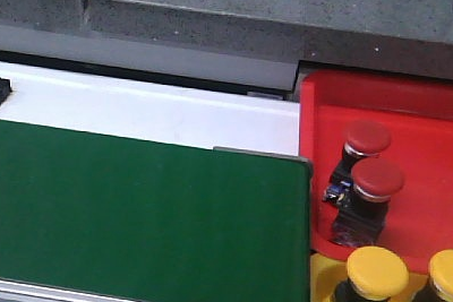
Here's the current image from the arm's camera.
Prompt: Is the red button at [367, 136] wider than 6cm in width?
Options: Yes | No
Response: No

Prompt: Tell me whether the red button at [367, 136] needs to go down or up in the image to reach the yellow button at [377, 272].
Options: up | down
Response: down

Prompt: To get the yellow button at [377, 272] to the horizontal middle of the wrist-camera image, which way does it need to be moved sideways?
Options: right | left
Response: left

